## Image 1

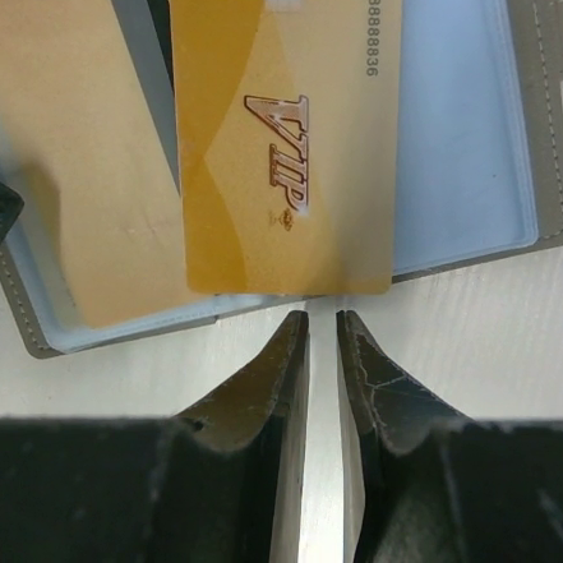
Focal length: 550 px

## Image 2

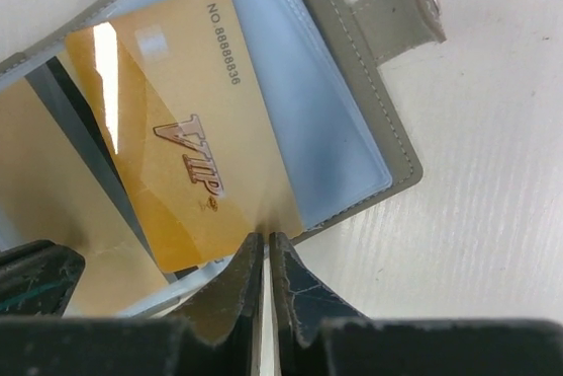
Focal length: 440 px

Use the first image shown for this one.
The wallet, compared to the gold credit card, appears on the right side in the image.
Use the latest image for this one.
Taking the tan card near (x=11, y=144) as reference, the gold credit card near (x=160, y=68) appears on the right side in the photo.
